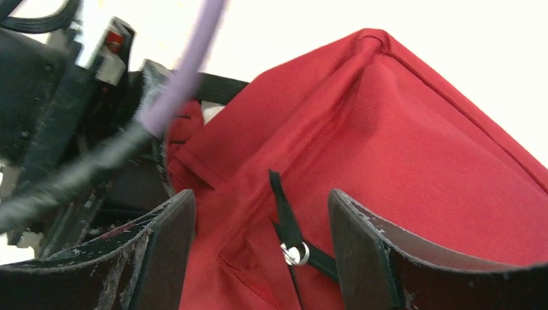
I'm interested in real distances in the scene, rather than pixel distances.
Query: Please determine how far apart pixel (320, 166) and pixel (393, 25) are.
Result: The distance is about 27.8 cm.
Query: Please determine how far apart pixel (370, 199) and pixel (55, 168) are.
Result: The distance is about 15.0 cm.
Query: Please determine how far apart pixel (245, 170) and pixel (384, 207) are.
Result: The distance is about 8.9 cm.
